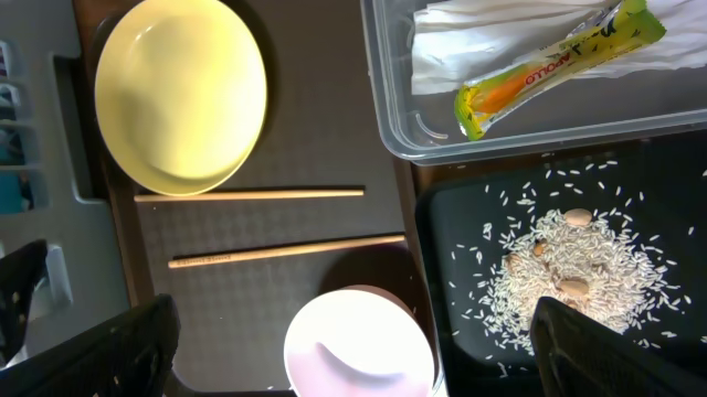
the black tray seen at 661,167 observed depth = 260 millimeters.
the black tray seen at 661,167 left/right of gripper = Right.
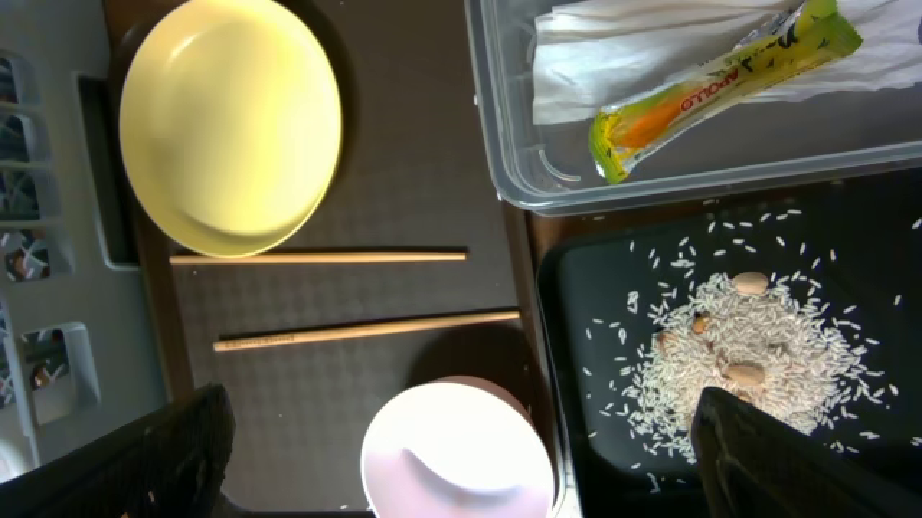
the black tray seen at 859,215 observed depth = 260 millimeters.
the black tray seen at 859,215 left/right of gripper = Right.
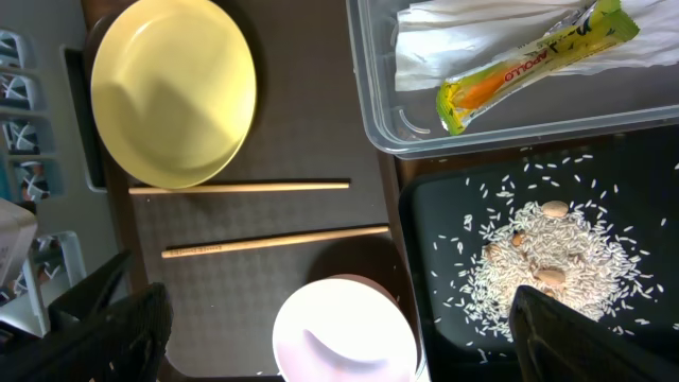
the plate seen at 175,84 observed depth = 346 millimeters.
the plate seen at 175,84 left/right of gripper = Left.
